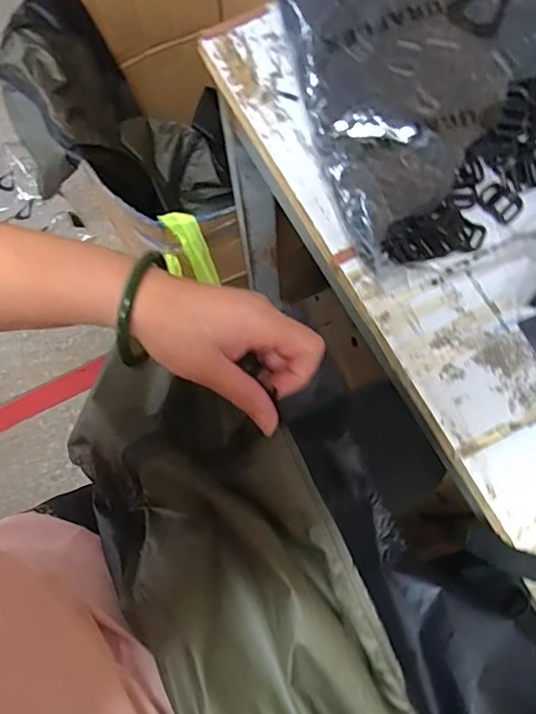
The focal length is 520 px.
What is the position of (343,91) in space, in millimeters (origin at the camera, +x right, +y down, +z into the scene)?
(62, -212, 466)

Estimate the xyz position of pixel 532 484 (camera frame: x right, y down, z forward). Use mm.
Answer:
(199, 97, 376)

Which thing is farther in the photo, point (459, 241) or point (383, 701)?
point (459, 241)

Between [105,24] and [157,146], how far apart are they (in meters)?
0.200

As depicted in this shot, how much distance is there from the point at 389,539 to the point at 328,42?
413 millimetres

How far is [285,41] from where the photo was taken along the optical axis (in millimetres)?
528

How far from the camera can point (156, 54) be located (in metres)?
1.126

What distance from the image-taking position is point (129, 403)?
38.4 cm

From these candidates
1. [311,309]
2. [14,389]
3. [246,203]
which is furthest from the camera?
[14,389]

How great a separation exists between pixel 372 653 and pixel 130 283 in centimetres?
27.7

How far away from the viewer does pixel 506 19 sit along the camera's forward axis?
0.470 meters

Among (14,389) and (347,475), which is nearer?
(347,475)

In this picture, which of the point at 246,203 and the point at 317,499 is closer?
the point at 317,499

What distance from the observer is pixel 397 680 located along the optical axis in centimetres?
30.5

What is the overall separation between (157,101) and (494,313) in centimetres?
101.6

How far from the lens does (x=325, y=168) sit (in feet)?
1.553

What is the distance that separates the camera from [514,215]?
18.06 inches

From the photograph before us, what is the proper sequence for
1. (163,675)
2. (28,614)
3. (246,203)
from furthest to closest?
(246,203)
(163,675)
(28,614)

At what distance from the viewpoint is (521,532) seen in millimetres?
361

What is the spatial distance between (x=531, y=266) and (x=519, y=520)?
204 millimetres

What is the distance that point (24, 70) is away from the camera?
2.849 ft

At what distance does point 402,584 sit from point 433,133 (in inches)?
14.41

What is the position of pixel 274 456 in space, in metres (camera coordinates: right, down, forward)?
(0.005, 0.066, 0.329)
